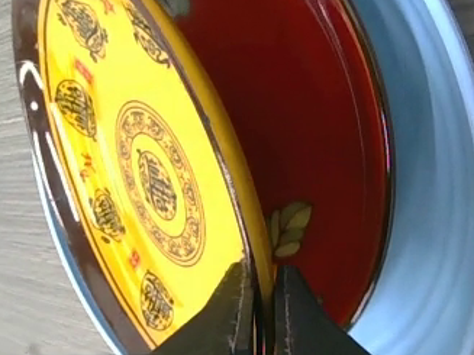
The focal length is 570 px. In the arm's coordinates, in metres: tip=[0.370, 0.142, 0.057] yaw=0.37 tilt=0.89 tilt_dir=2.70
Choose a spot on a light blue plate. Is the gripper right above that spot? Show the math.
Light blue plate: at (423, 315)
Spot straight below the gripper: (285, 267)
Offset right in the picture ≈ 0.030 m
Offset up in the picture ≈ -0.014 m
Picture right, in the arm's axes = (cos(yaw), sin(yaw)) = (cos(0.37), sin(0.37)) = (0.932, 0.362)
Picture up, in the arm's axes = (-sin(yaw), cos(yaw)) = (-0.362, 0.932)
Move = offset right × picture right + offset up × picture up = 0.030 × (0.932, 0.362) + (-0.014) × (-0.362, 0.932) = (0.033, -0.002) m
Goal = tip + move = (0.370, 0.142) + (0.033, -0.002) = (0.403, 0.140) m
Length of the move = √(0.033² + (-0.002)²) = 0.033 m
Lined up (within 0.02 m)? 0.033 ≥ 0.02, so no
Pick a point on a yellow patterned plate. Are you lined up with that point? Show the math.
Yellow patterned plate: at (147, 178)
Spot straight below the gripper: (285, 267)
Offset right in the picture ≈ -0.057 m
Offset up in the picture ≈ 0.016 m
Picture right, in the arm's axes = (cos(yaw), sin(yaw)) = (cos(0.37), sin(0.37)) = (0.932, 0.362)
Picture up, in the arm's axes = (-sin(yaw), cos(yaw)) = (-0.362, 0.932)
Move = offset right × picture right + offset up × picture up = -0.057 × (0.932, 0.362) + 0.016 × (-0.362, 0.932) = (-0.059, -0.006) m
Goal = tip + move = (0.370, 0.142) + (-0.059, -0.006) = (0.311, 0.136) m
Length of the move = √((-0.059)² + (-0.006)²) = 0.059 m
Lined up (within 0.02 m)? 0.059 ≥ 0.02, so no
